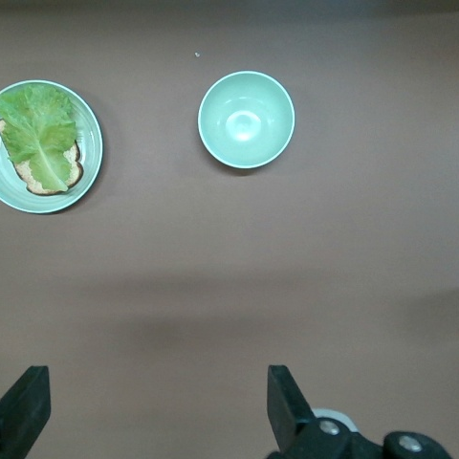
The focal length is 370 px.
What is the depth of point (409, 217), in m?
0.572
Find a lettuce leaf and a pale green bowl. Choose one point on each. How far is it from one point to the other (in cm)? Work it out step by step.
Lettuce leaf: at (40, 131), depth ≈ 54.6 cm
Pale green bowl: at (247, 112), depth ≈ 55.7 cm
Offset in the image plane ≈ 30.9 cm
Depth offset = 55.7 − 54.6 = 1.1 cm
Total distance = √(offset in the image plane² + depth offset²) = √(30.9² + 1.1²) = 30.9 cm
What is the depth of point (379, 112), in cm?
56.1
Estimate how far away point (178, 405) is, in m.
0.609
